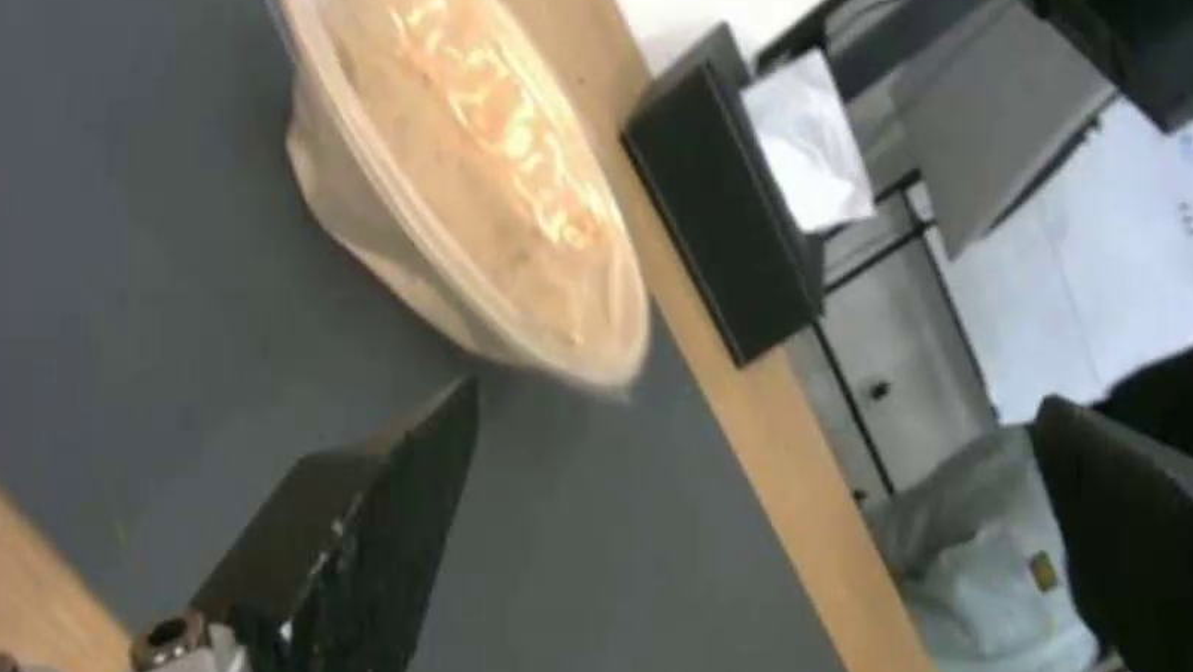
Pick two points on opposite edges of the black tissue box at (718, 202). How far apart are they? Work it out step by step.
Actual size ≈ 9.4 cm
Opposite edges: (665, 227), (772, 177)
Size in the image = √((772 − 665)² + (227 − 177)²) = 118 px
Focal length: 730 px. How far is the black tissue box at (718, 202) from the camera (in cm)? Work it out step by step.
Distance = focal length × actual size ÷ size in the image = 730 × 9.4 ÷ 118 = 58.2 cm
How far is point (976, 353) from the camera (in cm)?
292.8
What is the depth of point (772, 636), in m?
0.558
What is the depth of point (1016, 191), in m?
1.606
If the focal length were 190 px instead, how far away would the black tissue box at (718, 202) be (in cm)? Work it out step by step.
Distance = focal length × actual size ÷ size in the image = 190 × 9.4 ÷ 118 = 15.1 cm
